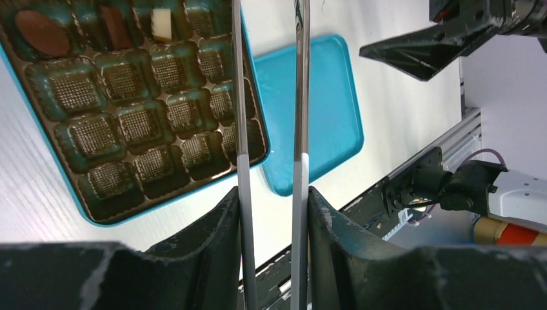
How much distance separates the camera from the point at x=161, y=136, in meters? 0.257 meters from the camera.
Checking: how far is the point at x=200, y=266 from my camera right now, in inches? Roughly 2.5 inches from the viewpoint.
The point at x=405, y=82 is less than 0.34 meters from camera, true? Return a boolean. false
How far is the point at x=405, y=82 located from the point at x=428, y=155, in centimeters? That's roughly 17.0 centimeters.
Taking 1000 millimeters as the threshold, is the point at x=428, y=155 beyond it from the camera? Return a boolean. false
